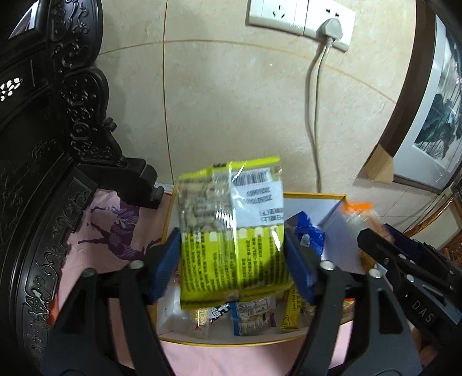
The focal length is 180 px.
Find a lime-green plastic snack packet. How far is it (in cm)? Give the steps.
Position in the image: (230, 205)
Edges: (181, 238), (283, 228)
Span in pixels = √((283 - 181)² + (238 - 228)²) = 102 px
True span ≈ 6.5 cm
Depth = focal length × true span / span in pixels = 180 × 6.5 / 102 = 11.5 cm
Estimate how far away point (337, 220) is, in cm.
31.4
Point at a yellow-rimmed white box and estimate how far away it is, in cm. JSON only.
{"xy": [323, 208], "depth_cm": 32.4}
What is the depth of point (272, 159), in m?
0.125
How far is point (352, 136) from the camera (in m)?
0.306
